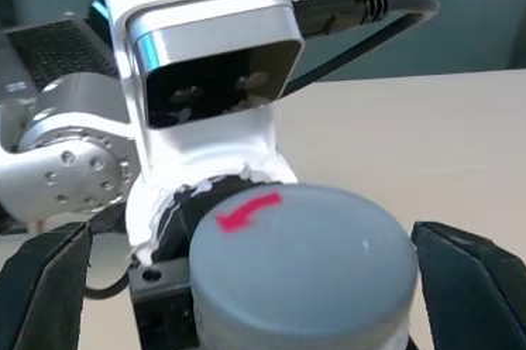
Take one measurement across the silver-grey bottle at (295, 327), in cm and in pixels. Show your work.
Physical size ≈ 4.4 cm
Edges: (199, 338), (409, 316)
Size in the image = √((409 − 199)² + (338 − 316)²) = 211 px
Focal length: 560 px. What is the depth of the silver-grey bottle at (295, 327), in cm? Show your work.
Distance = focal length × physical size ÷ size in the image = 560 × 4.4 ÷ 211 = 11.7 cm
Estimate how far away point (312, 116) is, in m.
0.636
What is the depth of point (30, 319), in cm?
8.9
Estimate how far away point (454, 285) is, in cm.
10.5
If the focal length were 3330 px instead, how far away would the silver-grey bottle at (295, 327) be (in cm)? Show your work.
Distance = focal length × physical size ÷ size in the image = 3330 × 4.4 ÷ 211 = 69.4 cm
